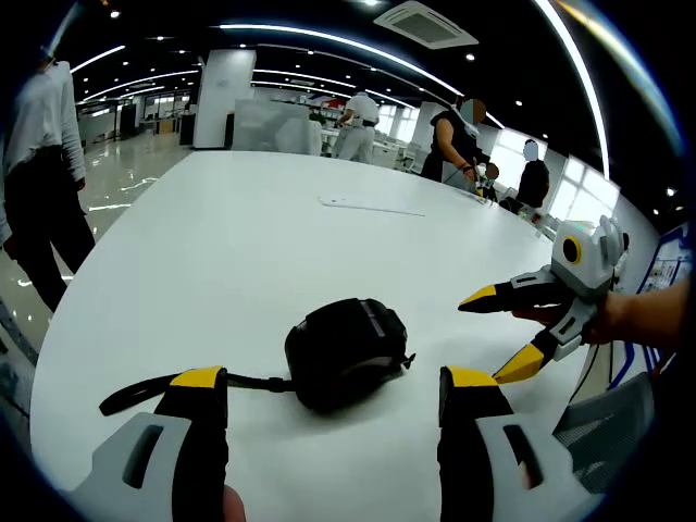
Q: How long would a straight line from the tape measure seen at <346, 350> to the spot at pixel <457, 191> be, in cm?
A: About 143.3 cm apart.
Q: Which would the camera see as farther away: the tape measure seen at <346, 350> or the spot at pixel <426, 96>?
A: That's the spot at pixel <426, 96>.
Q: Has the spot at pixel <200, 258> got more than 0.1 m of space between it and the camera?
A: Yes
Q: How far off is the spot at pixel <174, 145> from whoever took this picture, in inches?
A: Roughly 140.1 in.
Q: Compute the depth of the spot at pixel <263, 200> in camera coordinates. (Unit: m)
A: Depth: 0.456 m.
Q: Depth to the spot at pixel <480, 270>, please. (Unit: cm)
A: The camera is 43.3 cm from the spot at pixel <480, 270>.
